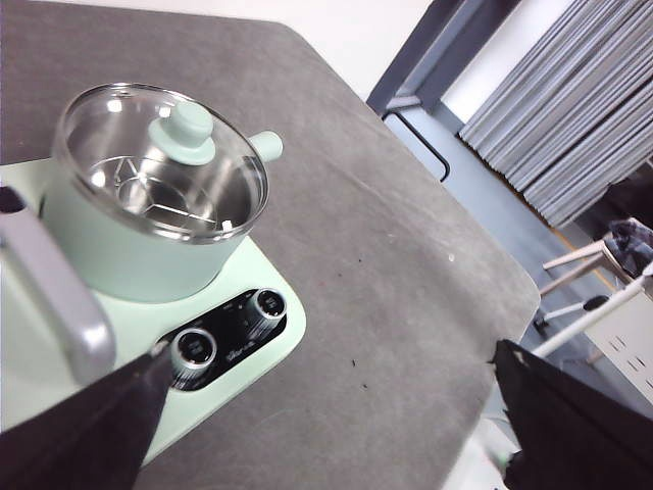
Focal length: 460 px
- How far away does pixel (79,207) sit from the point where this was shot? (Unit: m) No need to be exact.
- Maybe 0.31 m.
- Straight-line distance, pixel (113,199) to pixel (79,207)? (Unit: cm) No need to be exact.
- The distance is about 3 cm.
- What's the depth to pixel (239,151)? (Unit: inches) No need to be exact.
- It's about 16 in away.
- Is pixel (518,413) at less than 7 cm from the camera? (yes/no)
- No
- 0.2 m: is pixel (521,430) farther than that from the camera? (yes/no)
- No
